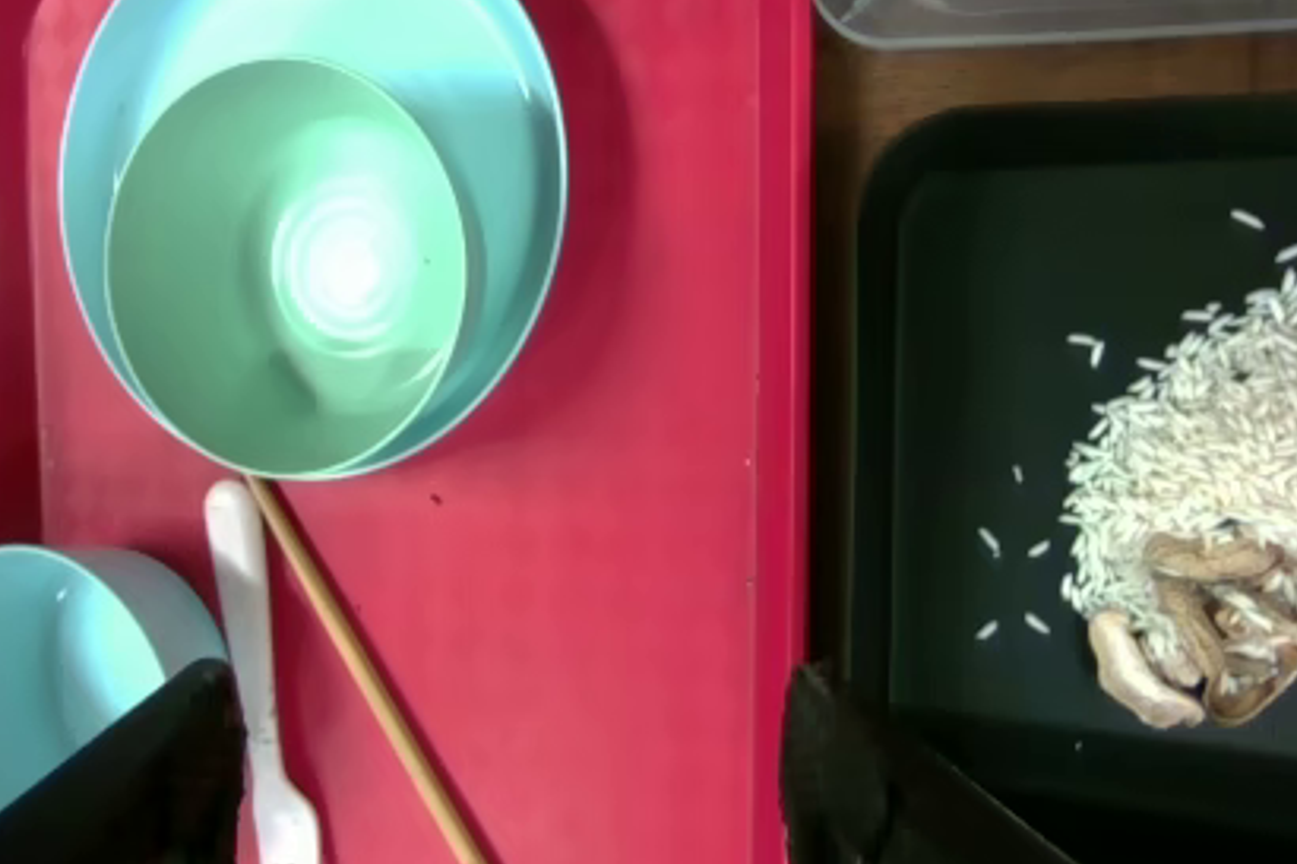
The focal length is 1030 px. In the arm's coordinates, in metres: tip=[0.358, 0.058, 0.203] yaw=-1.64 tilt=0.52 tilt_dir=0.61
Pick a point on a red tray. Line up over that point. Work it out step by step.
Red tray: at (678, 403)
Going straight down, the gripper lands at: (760, 433)
Gap right in the picture ≈ -0.024 m
Gap up in the picture ≈ 0.007 m
Picture right, in the arm's axes = (cos(yaw), sin(yaw)) = (cos(-1.64), sin(-1.64)) = (-0.069, -0.998)
Picture up, in the arm's axes = (-sin(yaw), cos(yaw)) = (0.998, -0.069)
Move = gap right · picture right + gap up · picture up = -0.024 · (-0.069, -0.998) + 0.007 · (0.998, -0.069) = (0.009, 0.023) m
Target = tip + move = (0.358, 0.058) + (0.009, 0.023) = (0.367, 0.081) m
Length of the move = √(0.009² + 0.023²) = 0.025 m
Lined up to begin with (within 0.02 m)? 0.025 ≥ 0.02, so no
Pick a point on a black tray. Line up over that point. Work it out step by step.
Black tray: at (963, 403)
Going straight down, the gripper lands at: (760, 433)
Gap right in the picture ≈ 0.053 m
Gap up in the picture ≈ 0.011 m
Picture right, in the arm's axes = (cos(yaw), sin(yaw)) = (cos(-1.64), sin(-1.64)) = (-0.069, -0.998)
Picture up, in the arm's axes = (-sin(yaw), cos(yaw)) = (0.998, -0.069)
Move = gap right · picture right + gap up · picture up = 0.053 · (-0.069, -0.998) + 0.011 · (0.998, -0.069) = (0.007, -0.054) m
Target = tip + move = (0.358, 0.058) + (0.007, -0.054) = (0.365, 0.004) m
Length of the move = √(0.007² + (-0.054)²) = 0.054 m
Lined up to begin with (within 0.02 m)? 0.054 ≥ 0.02, so no
